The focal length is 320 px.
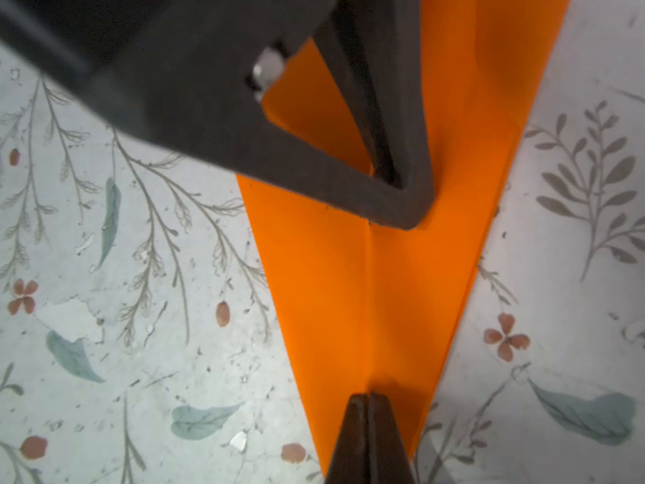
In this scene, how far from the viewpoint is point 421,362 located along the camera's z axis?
96mm

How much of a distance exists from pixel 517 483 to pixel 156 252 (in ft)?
0.469

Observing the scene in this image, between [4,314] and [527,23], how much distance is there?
23.1 centimetres

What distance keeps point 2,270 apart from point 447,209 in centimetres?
18.5

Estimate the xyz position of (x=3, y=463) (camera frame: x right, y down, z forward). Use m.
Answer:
(-0.115, 0.076, 0.138)

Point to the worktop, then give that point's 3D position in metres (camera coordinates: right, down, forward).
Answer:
[117,301], at (-0.077, 0.021, 0.136)

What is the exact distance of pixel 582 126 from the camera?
3.62 inches

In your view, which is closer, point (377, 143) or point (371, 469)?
point (371, 469)

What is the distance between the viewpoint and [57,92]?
168 millimetres

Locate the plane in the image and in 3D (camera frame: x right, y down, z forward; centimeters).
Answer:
(376, 301), at (1.8, 1.8, 10.3)

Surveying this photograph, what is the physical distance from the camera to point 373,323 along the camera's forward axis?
102mm

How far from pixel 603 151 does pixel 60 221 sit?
211 millimetres

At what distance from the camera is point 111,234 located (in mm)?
143

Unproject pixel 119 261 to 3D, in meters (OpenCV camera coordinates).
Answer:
(-0.078, 0.007, 0.139)

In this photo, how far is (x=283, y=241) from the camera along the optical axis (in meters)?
0.118

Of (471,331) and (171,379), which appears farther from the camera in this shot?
(171,379)

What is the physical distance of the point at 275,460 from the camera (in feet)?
0.350

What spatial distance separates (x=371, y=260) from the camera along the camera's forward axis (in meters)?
0.107

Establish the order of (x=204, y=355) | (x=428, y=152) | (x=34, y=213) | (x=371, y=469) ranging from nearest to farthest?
(x=371, y=469) → (x=428, y=152) → (x=204, y=355) → (x=34, y=213)
